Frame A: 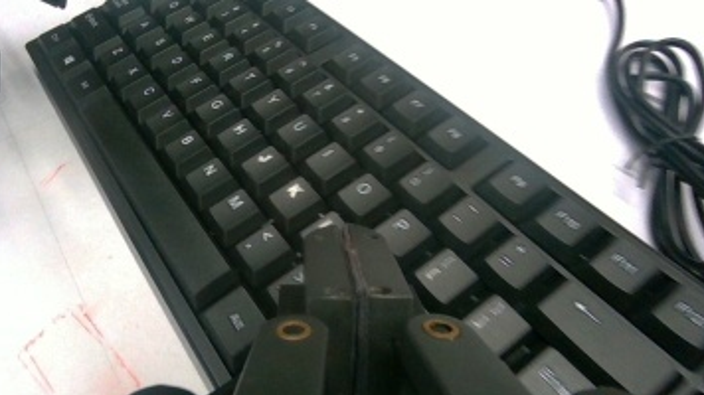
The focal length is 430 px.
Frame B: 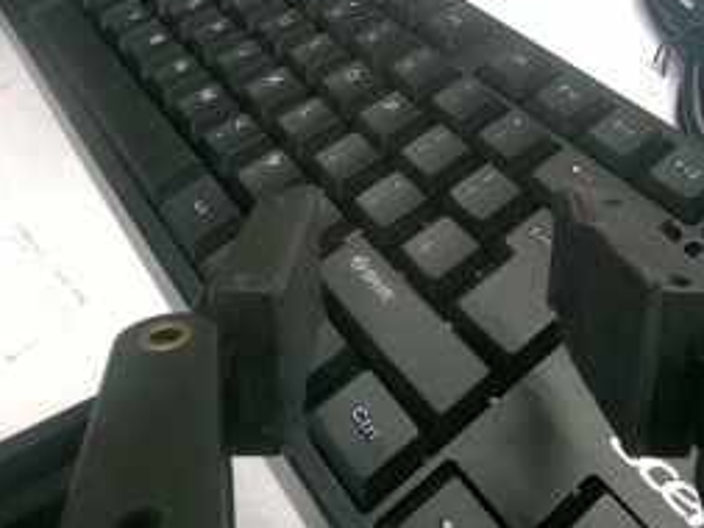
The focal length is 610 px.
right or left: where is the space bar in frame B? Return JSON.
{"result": "left"}
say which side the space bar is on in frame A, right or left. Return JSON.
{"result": "left"}
